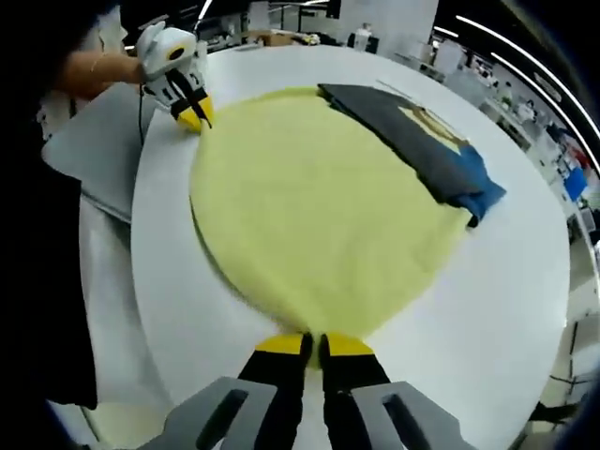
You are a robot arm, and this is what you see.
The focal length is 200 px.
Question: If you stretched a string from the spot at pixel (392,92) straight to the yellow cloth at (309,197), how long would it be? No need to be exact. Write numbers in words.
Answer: forty-one centimetres

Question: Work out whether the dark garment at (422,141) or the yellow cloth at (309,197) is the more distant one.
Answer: the dark garment

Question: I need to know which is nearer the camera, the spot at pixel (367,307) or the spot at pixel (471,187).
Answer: the spot at pixel (367,307)

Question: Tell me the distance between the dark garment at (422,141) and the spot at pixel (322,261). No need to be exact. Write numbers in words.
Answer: twenty-four centimetres

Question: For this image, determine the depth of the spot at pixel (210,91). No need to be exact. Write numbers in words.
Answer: thirty-one centimetres

